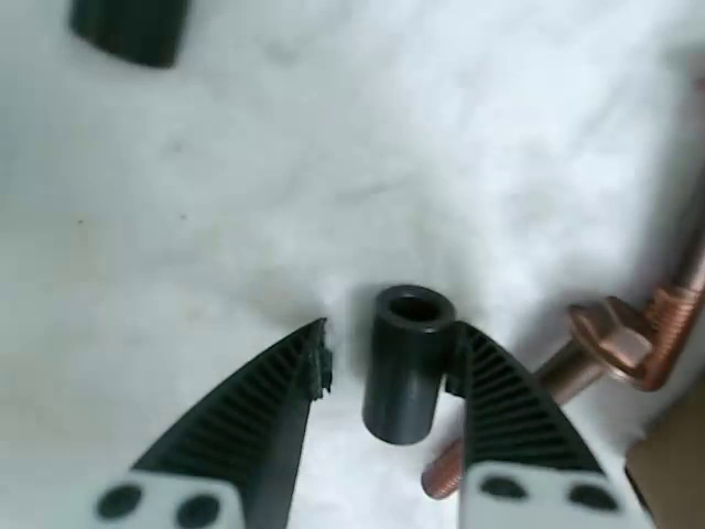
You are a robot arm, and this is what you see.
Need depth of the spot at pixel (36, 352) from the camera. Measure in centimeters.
15.3
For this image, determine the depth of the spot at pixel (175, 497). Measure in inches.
2.9
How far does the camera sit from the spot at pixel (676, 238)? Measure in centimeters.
12.1
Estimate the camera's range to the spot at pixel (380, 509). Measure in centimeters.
17.7
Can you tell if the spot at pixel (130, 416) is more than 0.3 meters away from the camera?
nope
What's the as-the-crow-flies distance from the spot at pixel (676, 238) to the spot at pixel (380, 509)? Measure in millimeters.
130
